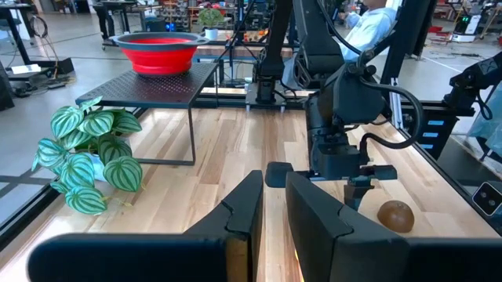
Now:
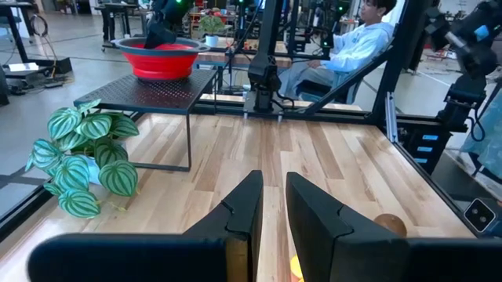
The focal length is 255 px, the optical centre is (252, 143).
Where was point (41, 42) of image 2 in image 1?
[41, 43]
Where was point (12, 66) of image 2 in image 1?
[14, 68]
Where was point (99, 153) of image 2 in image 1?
[103, 150]
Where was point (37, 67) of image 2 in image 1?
[39, 69]
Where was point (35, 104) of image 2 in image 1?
[39, 105]
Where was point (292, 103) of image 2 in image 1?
[294, 94]
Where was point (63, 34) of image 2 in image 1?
[63, 34]
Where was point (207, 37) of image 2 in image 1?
[206, 31]
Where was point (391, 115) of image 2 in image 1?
[395, 101]
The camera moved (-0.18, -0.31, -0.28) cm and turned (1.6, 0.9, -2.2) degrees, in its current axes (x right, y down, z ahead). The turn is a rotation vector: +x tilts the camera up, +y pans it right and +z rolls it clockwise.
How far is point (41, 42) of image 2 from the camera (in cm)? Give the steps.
Match in image 1: (41, 43)
Lens distortion: small
With the camera's turn undone = (41, 43) rotated by (-1.6, -0.9, 2.2) degrees = (40, 42)
Disparity in x = 40 − 41 = -1 px, too small to triangulate
Depth by eye ≈ 445.1 cm
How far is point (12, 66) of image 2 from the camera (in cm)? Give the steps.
Match in image 1: (14, 68)
Lens distortion: small
With the camera's turn undone = (14, 68) rotated by (-1.6, -0.9, 2.2) degrees = (11, 65)
Disparity in x = 11 − 12 = -1 px, too small to triangulate
Depth by eye ≈ 352.0 cm
